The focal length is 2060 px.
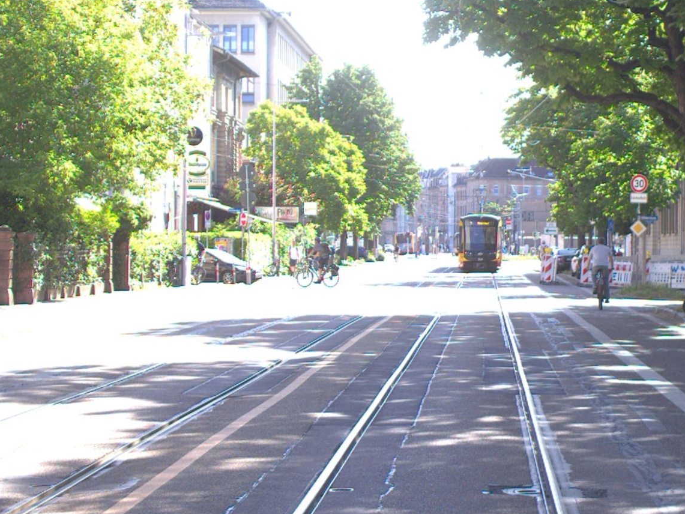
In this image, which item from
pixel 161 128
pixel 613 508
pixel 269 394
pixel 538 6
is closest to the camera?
pixel 613 508

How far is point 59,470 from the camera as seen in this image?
1409cm

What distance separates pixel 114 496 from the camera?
1264 centimetres

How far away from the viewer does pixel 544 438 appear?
1661cm

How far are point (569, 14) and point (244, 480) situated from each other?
36.3 m

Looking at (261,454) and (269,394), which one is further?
(269,394)

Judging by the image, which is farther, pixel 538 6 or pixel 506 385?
pixel 538 6

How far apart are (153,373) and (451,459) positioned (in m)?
10.1

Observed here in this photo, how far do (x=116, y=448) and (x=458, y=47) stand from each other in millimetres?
35289

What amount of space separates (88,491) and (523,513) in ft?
9.73

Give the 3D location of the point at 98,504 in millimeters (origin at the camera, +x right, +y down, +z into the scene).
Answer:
(-1455, 1466, 12335)

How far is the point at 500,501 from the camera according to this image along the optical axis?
41.1 ft

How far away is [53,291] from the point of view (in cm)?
4873

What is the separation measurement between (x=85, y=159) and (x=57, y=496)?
3689 centimetres

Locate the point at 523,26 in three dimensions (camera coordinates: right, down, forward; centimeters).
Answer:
(410, -519, 4652)

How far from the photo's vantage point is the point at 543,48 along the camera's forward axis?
157 ft

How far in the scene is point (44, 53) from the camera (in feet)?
160

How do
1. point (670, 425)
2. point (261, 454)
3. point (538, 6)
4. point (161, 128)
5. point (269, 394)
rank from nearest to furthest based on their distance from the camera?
point (261, 454), point (670, 425), point (269, 394), point (538, 6), point (161, 128)

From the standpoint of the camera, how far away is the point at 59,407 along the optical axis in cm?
1948

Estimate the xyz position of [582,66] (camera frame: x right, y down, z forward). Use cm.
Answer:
(555, -436, 4740)

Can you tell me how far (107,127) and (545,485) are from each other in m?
38.4

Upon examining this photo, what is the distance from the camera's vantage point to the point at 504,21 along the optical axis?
153 ft
